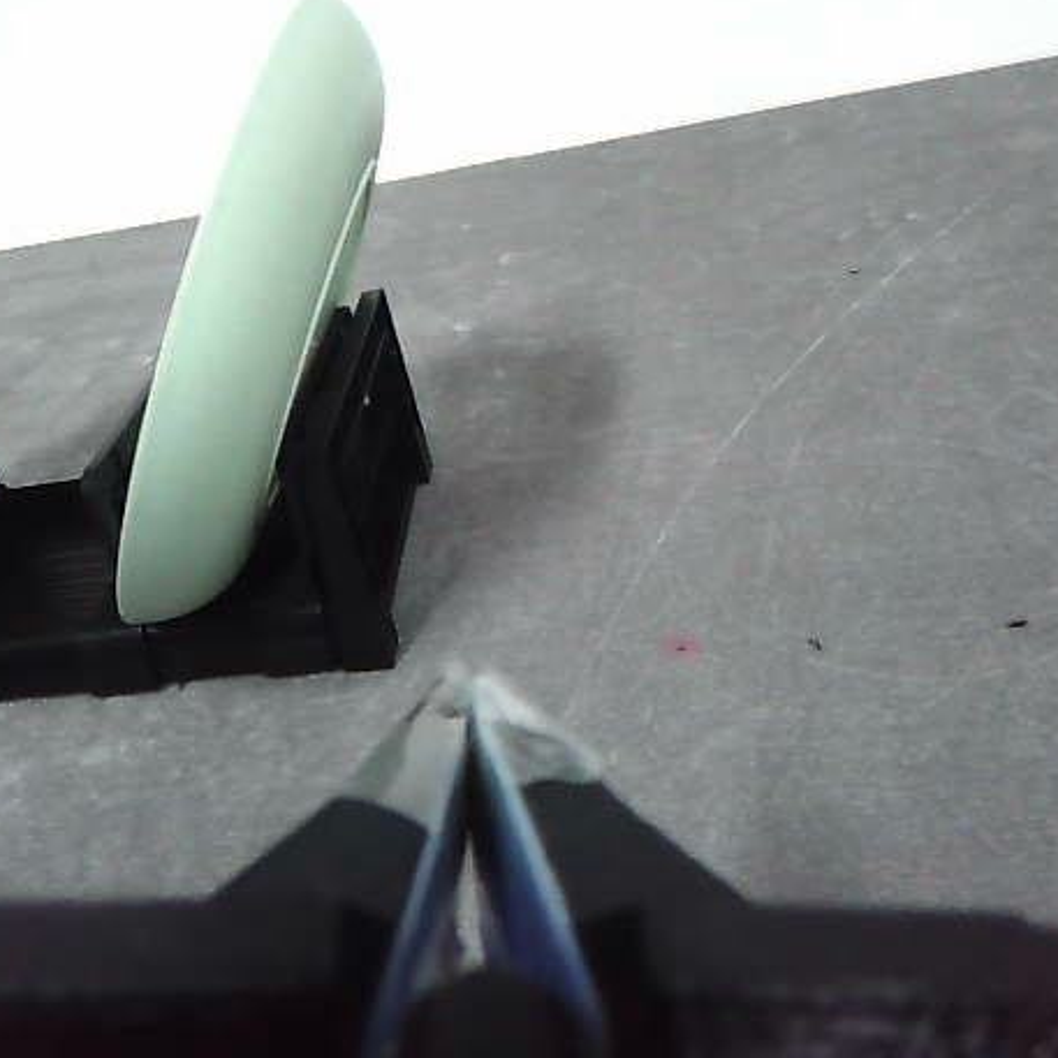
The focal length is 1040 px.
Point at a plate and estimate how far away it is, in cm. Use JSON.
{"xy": [276, 241], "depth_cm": 24.0}
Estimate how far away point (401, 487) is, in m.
0.383
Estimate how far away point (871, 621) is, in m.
0.299
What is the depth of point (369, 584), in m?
0.315
